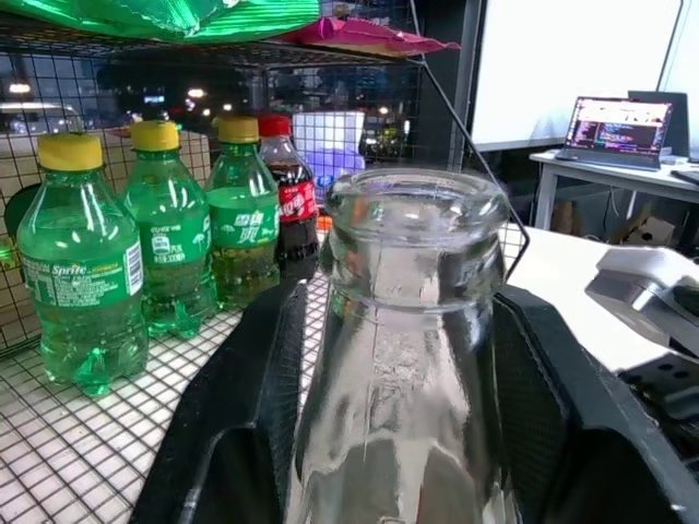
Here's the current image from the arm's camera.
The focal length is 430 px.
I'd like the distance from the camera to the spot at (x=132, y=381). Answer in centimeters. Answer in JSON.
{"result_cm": 29.7}

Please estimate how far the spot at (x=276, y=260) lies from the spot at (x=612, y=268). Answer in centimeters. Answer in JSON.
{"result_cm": 31.0}

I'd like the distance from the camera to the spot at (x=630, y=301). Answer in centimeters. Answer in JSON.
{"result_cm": 16.2}

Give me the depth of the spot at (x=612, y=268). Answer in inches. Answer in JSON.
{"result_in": 6.8}

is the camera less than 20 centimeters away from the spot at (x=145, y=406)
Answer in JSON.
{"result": false}

